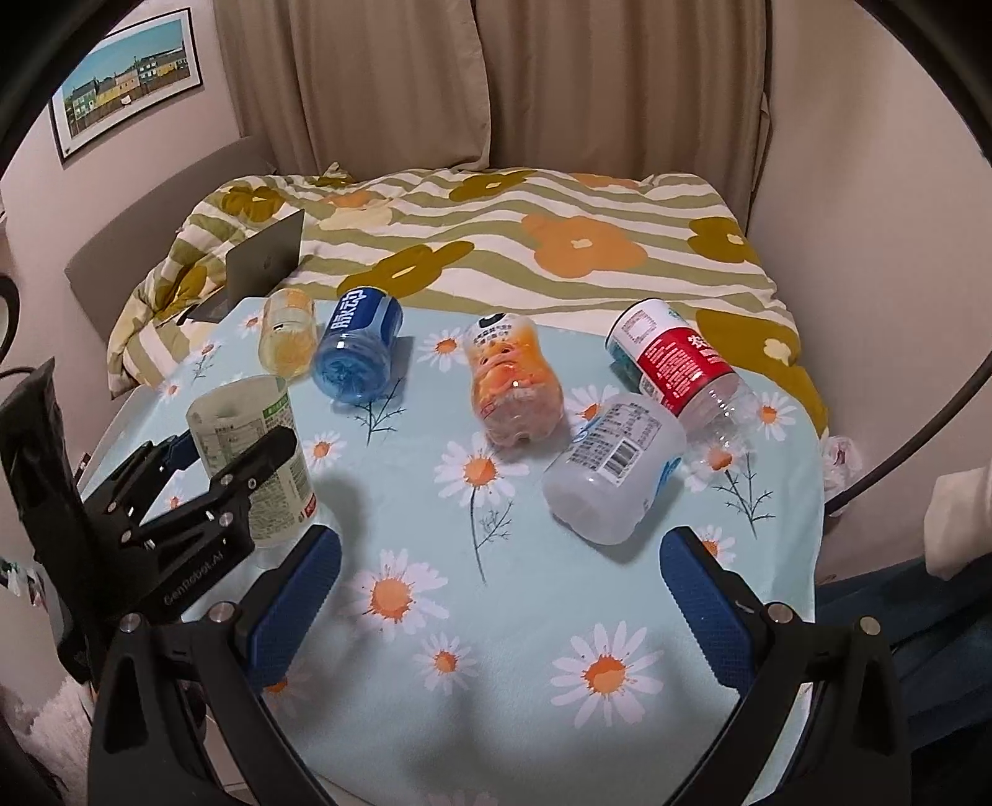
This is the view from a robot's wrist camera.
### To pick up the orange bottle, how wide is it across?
Approximately 5.4 centimetres.

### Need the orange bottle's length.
Approximately 9.6 centimetres.

